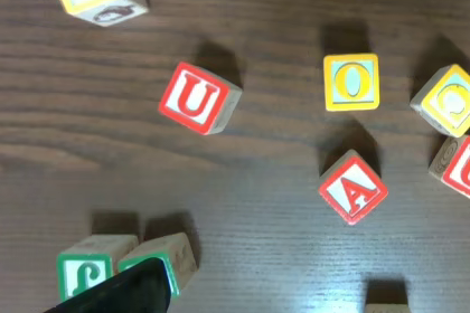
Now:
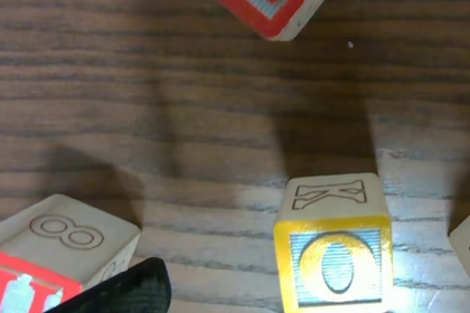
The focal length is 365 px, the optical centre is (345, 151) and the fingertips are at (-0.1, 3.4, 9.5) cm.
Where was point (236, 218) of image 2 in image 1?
[296, 86]
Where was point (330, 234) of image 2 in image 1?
[350, 63]
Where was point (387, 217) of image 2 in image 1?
[376, 57]
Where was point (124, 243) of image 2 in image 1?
[234, 95]
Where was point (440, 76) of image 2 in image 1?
[402, 11]
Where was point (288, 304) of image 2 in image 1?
[328, 102]
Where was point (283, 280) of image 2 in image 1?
[327, 87]
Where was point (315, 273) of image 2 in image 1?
[342, 84]
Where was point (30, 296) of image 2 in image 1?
[204, 92]
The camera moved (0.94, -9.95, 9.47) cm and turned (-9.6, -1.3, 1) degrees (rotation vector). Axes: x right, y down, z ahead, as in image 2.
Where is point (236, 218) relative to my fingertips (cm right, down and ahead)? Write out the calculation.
Same point in image 1: (296, 86)
Lens distortion: small
Without the rotation = (296, 86) rotated by (9.6, 1.3, -1) degrees = (301, 21)
Disparity in y = 21 - 218 = -197 px
Pixels from centre = 21 - 151 = -130 px
Depth = (focal length × move down - pixels from centre × move ahead) / disparity = (365 × (-9.95) - (-130) × 9.47) / (-197) = (-3631.75 - (-1231.1)) / (-197) = -2400.65 / (-197) = 12.2 cm
Right of the camera = (x - centre x) × depth / focal length = (236 - 345) × 12.2 / 365 = -3.6 cm
Down from the camera = (y - centre y) × depth / focal length = (218 - 151) × 12.2 / 365 = 2.2 cm
Offset = (right, down, depth) - fingertips = (-3.6, 2.2, 12.2) - (-0.1, 3.4, 9.5) = (-3.5, -1.2, 2.7) cm
Between the fingers? no
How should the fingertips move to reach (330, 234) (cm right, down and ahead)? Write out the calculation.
Same point in image 1: (350, 63)
Lens distortion: small
Without the rotation = (350, 63) rotated by (9.6, 1.3, -1) degrees = (357, -5)
Disparity in y = -5 - 234 = -239 px
Pixels from centre = -5 - 151 = -156 px
Depth = (focal length × move down - pixels from centre × move ahead) / disparity = (365 × (-9.95) - (-156) × 9.47) / (-239) = (-3631.75 - (-1477.32)) / (-239) = -2154.43 / (-239) = 9.0 cm
Right of the camera = (x - centre x) × depth / focal length = (330 - 345) × 9.0 / 365 = -0.4 cm
Down from the camera = (y - centre y) × depth / focal length = (234 - 151) × 9.0 / 365 = 2.0 cm
Offset = (right, down, depth) - fingertips = (-0.4, 2.0, 9.0) - (-0.1, 3.4, 9.5) = (-0.3, -1.4, -0.5) cm
Between the fingers? maybe
